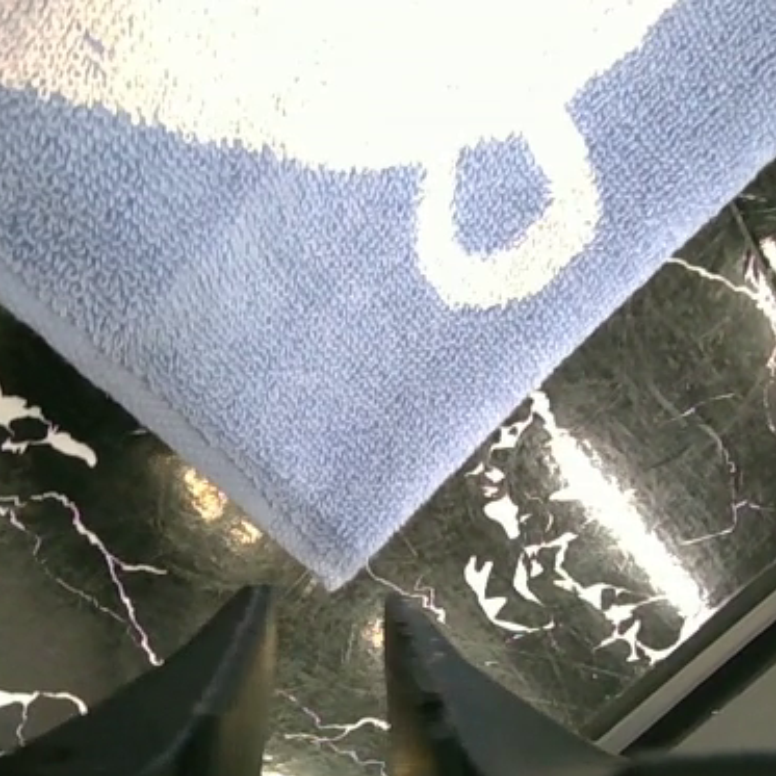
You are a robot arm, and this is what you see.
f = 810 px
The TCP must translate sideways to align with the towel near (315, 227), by 0.002 meters left.
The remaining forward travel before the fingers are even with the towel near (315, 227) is 0.042 meters.
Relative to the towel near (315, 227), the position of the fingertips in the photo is lower.
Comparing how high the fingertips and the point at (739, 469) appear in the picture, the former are lower.
